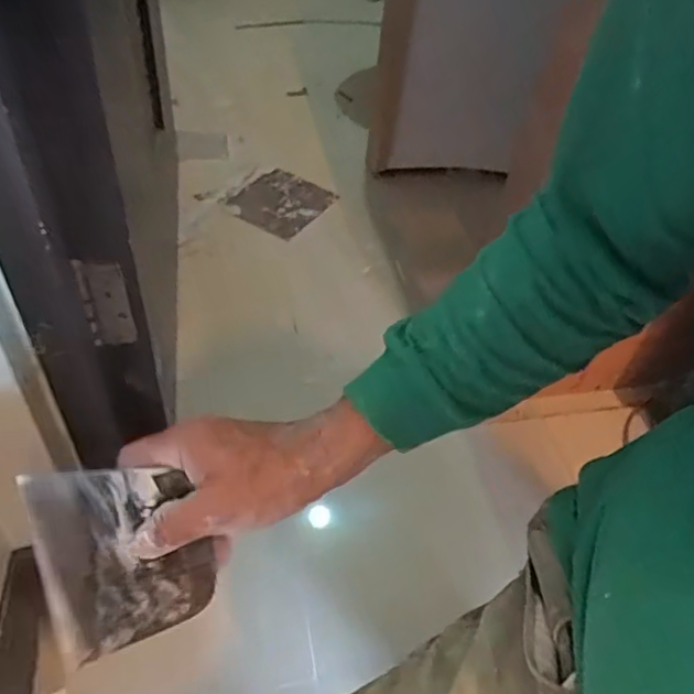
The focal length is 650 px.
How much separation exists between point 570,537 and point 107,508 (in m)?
0.27

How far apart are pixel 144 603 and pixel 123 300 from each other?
29.3 centimetres

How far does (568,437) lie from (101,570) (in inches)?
27.01

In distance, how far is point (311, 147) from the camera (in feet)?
4.85

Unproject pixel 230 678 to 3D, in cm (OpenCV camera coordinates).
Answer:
(-11.5, 32.8, 64.1)

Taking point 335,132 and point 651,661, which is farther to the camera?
point 335,132

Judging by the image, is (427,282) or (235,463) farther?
(427,282)

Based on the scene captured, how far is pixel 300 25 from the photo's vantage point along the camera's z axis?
179.7cm

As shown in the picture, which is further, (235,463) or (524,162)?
(524,162)

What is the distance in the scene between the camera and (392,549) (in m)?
0.84

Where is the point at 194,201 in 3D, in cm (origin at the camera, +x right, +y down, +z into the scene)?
(-27.0, -25.9, 115.8)

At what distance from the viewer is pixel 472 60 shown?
1.10m

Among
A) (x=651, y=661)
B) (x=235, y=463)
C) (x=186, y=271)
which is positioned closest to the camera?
(x=651, y=661)

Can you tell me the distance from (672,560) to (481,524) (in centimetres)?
62.3

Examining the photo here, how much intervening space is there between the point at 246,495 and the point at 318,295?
2.387 ft

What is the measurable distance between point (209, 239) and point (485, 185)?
1.844 feet

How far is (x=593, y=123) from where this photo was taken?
0.30 m

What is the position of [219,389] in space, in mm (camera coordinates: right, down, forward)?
(-179, 60, 917)

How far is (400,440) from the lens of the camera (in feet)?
1.31

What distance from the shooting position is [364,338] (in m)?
1.02

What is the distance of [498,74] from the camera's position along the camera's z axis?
114.9cm

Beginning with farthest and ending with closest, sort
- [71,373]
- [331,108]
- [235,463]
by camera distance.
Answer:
1. [331,108]
2. [71,373]
3. [235,463]

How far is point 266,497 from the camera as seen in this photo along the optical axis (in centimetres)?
37.8
